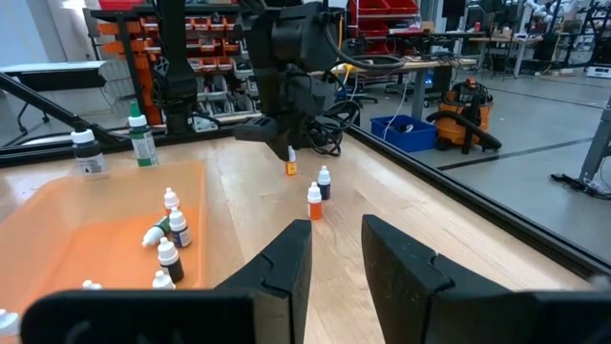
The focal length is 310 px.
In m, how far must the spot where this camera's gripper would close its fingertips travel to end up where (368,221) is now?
0.013

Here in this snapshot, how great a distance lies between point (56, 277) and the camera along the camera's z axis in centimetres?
31.4

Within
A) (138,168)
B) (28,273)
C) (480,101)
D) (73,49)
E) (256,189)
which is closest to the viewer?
(28,273)

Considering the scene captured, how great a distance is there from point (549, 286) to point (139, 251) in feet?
1.379

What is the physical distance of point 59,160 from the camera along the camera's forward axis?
61.9 centimetres

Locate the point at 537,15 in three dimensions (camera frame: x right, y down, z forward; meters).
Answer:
(3.448, -2.365, 4.551)

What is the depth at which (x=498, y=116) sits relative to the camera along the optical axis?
354.5 cm

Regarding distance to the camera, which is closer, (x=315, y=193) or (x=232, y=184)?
(x=315, y=193)

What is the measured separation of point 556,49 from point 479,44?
1136mm

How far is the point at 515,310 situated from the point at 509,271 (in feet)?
1.056

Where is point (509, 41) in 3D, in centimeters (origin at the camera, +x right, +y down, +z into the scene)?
(305.5, -200.2, 460.5)

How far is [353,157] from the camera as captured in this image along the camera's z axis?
584mm

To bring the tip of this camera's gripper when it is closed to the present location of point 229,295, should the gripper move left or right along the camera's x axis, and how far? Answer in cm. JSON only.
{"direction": "left", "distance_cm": 1.9}

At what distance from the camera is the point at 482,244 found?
340mm

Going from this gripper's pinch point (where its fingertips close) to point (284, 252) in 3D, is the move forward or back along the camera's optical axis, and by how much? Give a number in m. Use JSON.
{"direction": "back", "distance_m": 0.035}

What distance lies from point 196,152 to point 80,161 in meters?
0.208

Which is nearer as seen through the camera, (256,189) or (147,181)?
(147,181)

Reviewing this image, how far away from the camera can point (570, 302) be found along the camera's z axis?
35 millimetres

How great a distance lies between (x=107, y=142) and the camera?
0.641 m

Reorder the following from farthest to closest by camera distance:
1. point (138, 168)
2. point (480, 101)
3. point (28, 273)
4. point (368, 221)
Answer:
point (480, 101) → point (138, 168) → point (28, 273) → point (368, 221)

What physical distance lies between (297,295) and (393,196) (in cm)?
40.1

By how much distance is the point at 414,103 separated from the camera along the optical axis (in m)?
2.962

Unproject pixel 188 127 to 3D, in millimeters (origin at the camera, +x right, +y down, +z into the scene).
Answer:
(-270, -106, 698)

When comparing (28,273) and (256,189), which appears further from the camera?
(256,189)

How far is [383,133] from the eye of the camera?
273.8 centimetres

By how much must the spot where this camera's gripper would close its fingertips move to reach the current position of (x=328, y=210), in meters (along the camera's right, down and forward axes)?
(0.019, 0.031, 0.306)
